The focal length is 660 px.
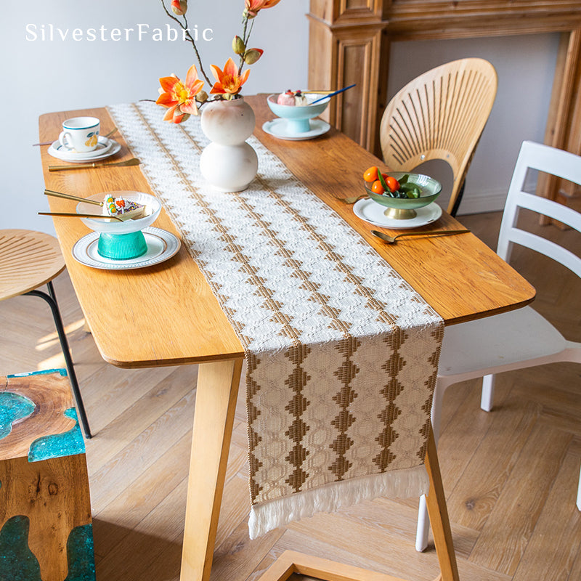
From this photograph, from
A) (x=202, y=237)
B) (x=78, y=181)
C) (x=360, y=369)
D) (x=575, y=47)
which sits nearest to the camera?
(x=360, y=369)

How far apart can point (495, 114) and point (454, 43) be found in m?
0.41

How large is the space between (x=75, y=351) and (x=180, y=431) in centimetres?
56

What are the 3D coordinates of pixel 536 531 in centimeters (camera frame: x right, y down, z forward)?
(59, 58, 159)

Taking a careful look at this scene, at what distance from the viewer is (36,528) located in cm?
130

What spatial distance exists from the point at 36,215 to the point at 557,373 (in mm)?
2029

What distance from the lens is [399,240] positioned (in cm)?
130

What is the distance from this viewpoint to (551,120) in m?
3.04

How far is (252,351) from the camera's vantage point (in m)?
0.97

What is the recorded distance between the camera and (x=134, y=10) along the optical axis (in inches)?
97.1

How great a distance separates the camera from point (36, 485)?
4.15ft

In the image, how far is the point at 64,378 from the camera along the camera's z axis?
4.79 ft

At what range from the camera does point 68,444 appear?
4.18 ft

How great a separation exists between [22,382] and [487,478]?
1181mm

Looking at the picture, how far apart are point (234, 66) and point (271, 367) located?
0.68 meters

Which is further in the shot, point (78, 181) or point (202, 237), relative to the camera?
point (78, 181)

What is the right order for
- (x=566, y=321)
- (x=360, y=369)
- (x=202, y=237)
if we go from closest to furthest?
(x=360, y=369), (x=202, y=237), (x=566, y=321)

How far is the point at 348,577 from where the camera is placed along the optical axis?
1457mm

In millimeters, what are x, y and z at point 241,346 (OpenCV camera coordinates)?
(-73, 82, 979)

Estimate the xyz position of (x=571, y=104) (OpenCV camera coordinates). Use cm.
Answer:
(125, -83, 293)

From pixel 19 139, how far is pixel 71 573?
1747mm

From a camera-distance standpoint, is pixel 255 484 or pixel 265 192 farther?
pixel 265 192

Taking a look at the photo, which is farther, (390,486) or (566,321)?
(566,321)
